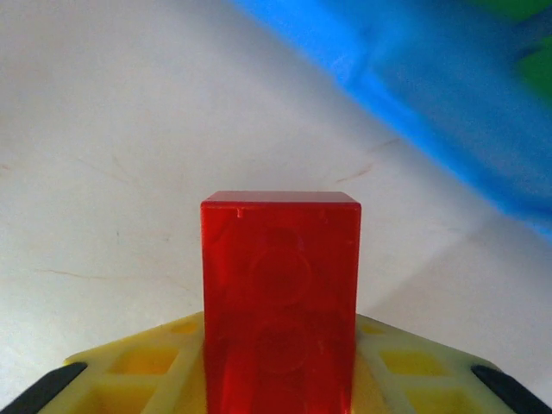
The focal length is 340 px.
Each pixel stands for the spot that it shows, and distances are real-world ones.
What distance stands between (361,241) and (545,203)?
2.87 inches

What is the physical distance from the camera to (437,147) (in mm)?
130

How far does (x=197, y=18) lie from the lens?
0.418ft

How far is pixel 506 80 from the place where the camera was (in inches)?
4.91

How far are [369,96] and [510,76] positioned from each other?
52mm

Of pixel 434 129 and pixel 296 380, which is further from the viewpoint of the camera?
pixel 434 129

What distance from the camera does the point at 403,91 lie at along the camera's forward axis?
0.127m

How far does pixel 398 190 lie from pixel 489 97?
4.8 centimetres

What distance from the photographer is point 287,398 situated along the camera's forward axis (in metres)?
0.071

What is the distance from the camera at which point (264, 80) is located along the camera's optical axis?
130 millimetres

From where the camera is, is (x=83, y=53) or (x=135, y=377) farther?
(x=83, y=53)

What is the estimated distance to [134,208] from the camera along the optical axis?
0.136 meters

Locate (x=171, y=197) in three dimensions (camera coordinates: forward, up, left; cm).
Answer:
(13.6, 0.4, 4.1)

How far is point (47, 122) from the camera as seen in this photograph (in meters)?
0.133

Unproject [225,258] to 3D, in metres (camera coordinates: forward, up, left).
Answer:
(0.068, -0.010, 0.010)

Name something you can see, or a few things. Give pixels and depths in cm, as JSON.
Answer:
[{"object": "tray", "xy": [431, 95], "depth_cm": 12.6}, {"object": "red lego", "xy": [280, 285], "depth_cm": 6.9}]

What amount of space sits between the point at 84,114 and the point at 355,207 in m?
0.118

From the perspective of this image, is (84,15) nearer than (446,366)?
No
